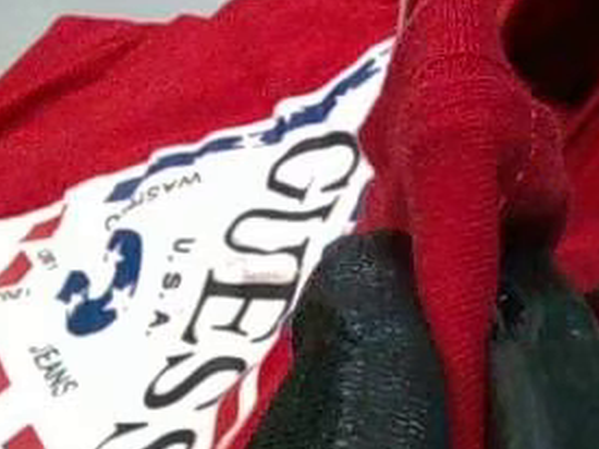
Of the pair the spot at [310, 421] and the spot at [77, 323], the one farther out is the spot at [77, 323].
In this photo, of the spot at [290, 382] and the spot at [295, 131], the more distant one is the spot at [295, 131].
Looking through the camera, the spot at [571, 408] is about 62 mm away.
The distance from the camera to the spot at [399, 297] is 71 mm.
The z-distance from the camera to the spot at [351, 352] is 66 mm.
